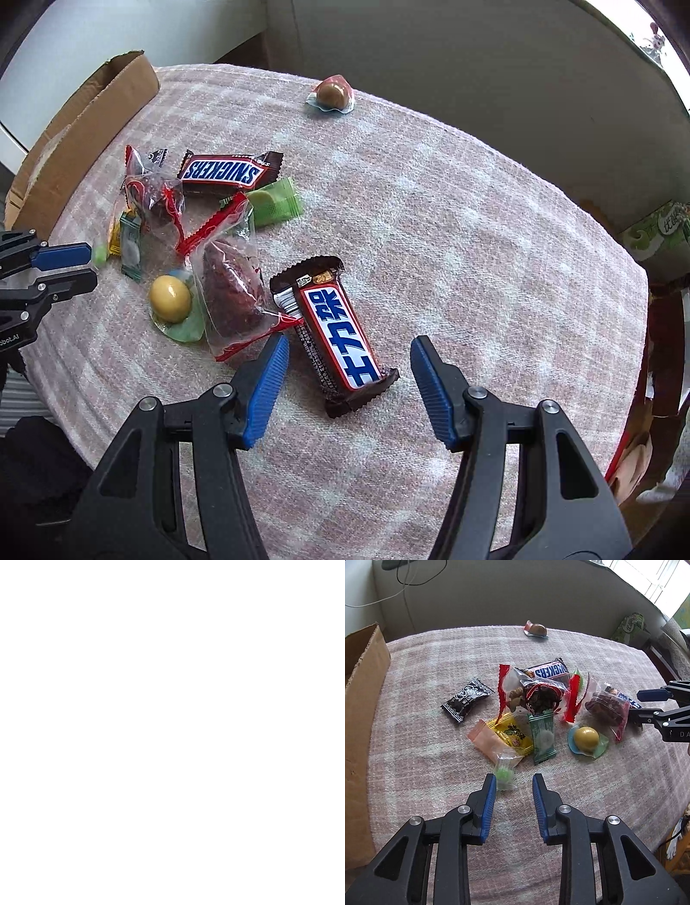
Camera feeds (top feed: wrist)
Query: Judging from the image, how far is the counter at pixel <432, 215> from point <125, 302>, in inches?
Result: Roughly 8.6 inches.
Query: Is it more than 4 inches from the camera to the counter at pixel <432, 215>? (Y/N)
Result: Y.
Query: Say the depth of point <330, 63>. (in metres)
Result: Roughly 0.506 metres.
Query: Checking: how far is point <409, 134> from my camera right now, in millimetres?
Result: Roughly 180 millimetres.
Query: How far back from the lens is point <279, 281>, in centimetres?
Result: Roughly 13.6 centimetres.
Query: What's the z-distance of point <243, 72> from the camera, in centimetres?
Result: Roughly 20.7 centimetres.
